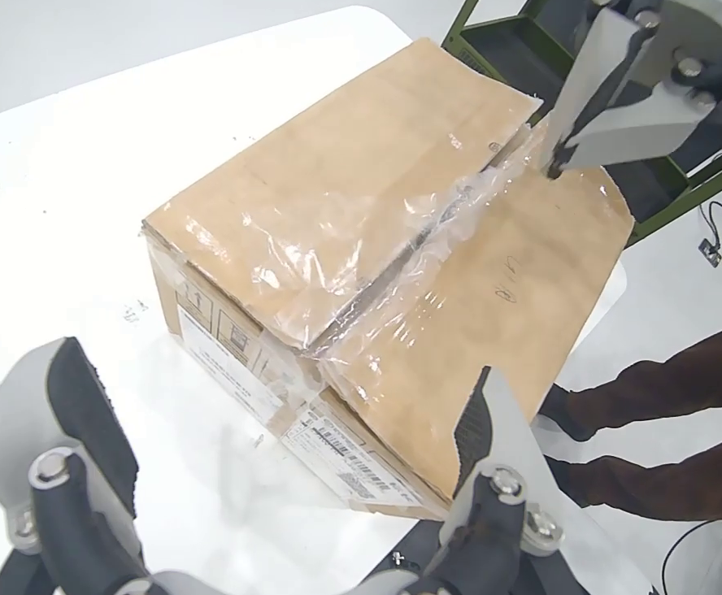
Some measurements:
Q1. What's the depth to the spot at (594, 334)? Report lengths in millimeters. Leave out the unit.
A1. 1470

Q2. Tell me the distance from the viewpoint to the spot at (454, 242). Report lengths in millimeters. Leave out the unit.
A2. 270

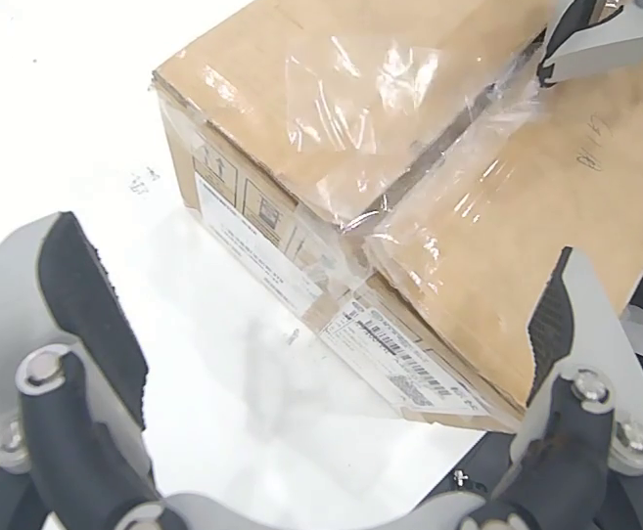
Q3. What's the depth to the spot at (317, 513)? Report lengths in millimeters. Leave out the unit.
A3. 326

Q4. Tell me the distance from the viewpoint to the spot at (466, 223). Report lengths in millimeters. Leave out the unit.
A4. 213

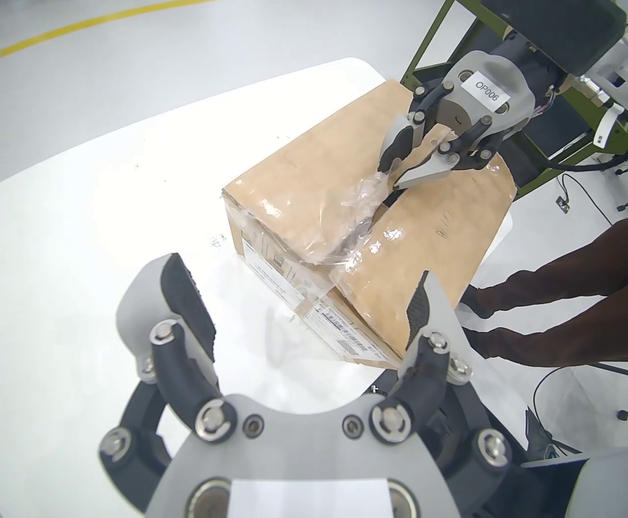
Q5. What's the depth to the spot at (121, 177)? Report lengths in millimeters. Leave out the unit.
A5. 376

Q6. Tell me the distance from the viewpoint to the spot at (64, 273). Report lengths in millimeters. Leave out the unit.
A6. 313

